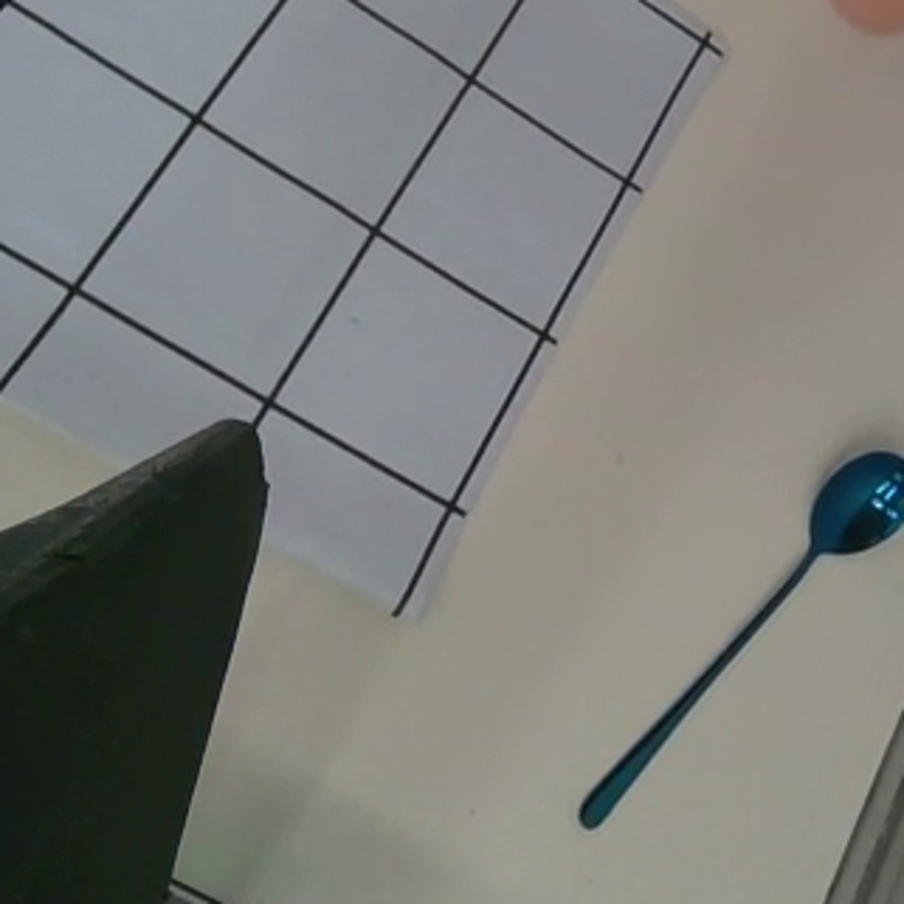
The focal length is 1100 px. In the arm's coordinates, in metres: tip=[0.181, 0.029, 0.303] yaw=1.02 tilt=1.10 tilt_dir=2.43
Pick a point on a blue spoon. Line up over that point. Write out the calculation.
Blue spoon: pixel (865, 499)
Spot straight below the gripper: (353, 488)
Gap right in the image ≈ 0.221 m
Gap up in the image ≈ -0.003 m
Image right, in the arm's axes = (cos(yaw), sin(yaw)) = (cos(1.02), sin(1.02)) = (0.523, 0.852)
Image up, in the arm's axes = (-sin(yaw), cos(yaw)) = (-0.852, 0.523)
Move = gap right * image right + gap up * image up = 0.221 * (0.523, 0.852) + (-0.003) * (-0.852, 0.523) = (0.118, 0.187) m
New position = tip + move = (0.181, 0.029) + (0.118, 0.187) = (0.299, 0.216) m
Length of the move = sqrt(0.118^2 + 0.187^2) = 0.221 m
Lined up already (within 0.02 m)? 0.221 >= 0.02, so no
